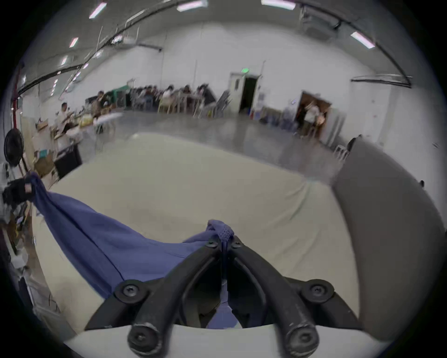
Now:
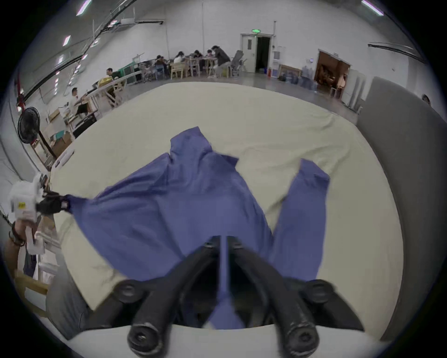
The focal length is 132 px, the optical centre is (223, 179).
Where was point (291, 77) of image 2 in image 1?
[272, 120]
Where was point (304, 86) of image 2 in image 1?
[284, 128]
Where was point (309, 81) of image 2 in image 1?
[289, 124]
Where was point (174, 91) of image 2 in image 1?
[151, 152]
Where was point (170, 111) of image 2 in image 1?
[143, 192]
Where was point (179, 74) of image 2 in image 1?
[166, 109]
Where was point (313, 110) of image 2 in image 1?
[287, 183]
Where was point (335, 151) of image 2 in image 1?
[298, 246]
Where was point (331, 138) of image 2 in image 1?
[298, 227]
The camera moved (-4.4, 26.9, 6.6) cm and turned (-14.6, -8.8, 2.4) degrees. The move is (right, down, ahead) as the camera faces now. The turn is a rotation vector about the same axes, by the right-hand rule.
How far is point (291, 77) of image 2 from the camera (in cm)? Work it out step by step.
In image 1: (272, 120)
Lens distortion: too large to triangulate
Estimated depth ≈ 389.7 cm
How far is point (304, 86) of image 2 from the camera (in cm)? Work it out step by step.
In image 1: (284, 128)
Lens distortion: too large to triangulate
Estimated depth ≈ 385.1 cm
